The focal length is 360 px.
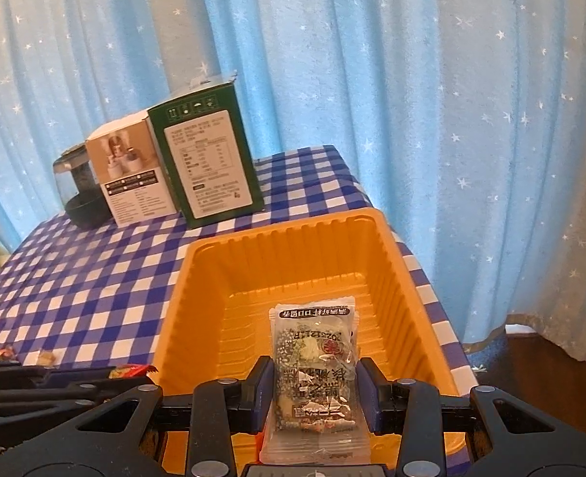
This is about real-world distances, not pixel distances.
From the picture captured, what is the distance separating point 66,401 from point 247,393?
0.248ft

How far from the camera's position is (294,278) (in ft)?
1.318

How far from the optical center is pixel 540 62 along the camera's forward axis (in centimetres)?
58.0

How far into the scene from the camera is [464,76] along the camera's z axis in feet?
2.093

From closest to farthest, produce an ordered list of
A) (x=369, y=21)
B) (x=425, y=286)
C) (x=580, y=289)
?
(x=425, y=286) → (x=369, y=21) → (x=580, y=289)

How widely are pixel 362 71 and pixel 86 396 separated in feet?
2.576

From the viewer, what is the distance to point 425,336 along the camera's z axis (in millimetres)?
229

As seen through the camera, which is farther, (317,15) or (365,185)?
(365,185)

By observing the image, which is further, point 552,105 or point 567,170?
point 567,170

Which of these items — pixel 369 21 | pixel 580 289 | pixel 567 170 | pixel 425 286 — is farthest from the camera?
pixel 580 289

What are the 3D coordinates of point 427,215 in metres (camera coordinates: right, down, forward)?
(0.335, -0.062, 0.861)

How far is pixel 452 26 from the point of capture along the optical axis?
1.919ft

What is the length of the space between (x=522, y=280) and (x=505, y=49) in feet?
2.300

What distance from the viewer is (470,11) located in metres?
0.552

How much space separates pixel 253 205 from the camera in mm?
553

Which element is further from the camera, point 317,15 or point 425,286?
point 317,15

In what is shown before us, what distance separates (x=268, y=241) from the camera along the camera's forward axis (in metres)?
0.389

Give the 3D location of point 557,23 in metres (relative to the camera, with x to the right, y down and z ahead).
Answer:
(0.552, -0.493, 0.518)

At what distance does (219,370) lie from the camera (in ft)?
1.053

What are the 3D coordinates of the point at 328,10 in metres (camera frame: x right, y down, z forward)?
(0.062, -0.455, 0.613)

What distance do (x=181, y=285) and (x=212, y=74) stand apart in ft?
1.773

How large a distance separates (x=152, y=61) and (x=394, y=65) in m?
0.597

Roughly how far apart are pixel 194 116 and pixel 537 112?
714 mm
